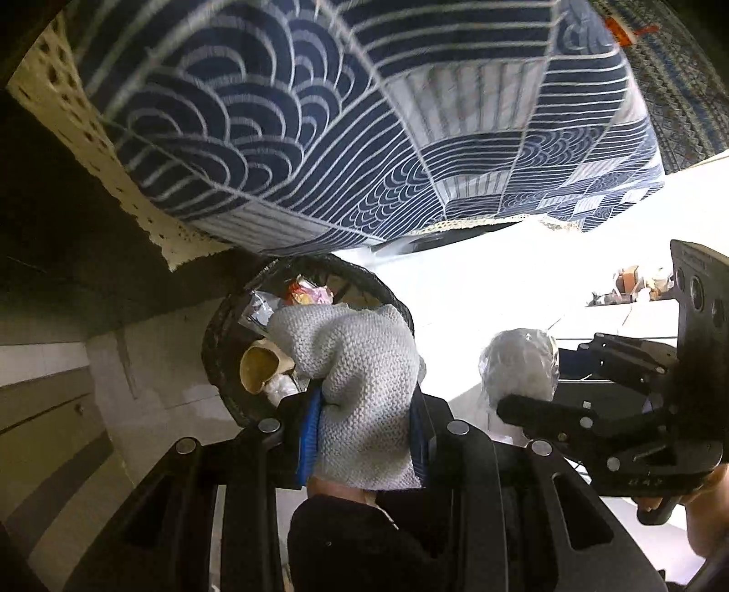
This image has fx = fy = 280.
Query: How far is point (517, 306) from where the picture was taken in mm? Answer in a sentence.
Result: Relative to the camera, point (517, 306) sits at a depth of 1233 mm.
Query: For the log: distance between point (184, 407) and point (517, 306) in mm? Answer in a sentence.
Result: Going straight from point (184, 407) to point (517, 306) covers 1420 mm.
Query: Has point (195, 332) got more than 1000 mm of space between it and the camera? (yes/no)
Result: no
